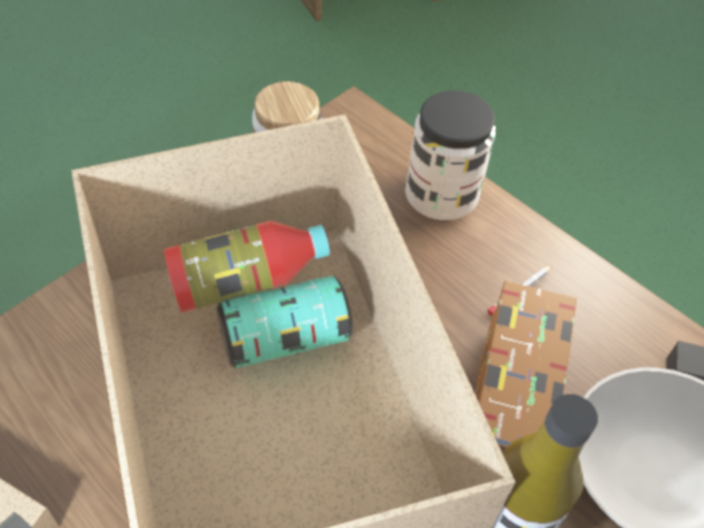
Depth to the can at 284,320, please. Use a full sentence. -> The distance from the camera to the can at 284,320 comes out to 78.3 cm.
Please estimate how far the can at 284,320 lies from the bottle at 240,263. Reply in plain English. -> Straight-line distance, the can at 284,320 to the bottle at 240,263: 6.9 cm.
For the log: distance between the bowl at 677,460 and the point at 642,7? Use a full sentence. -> The distance separating the bowl at 677,460 and the point at 642,7 is roughly 171.8 cm.
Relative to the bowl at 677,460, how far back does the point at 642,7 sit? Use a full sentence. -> The point at 642,7 is farther from the camera than the bowl at 677,460 by 143.0 cm.
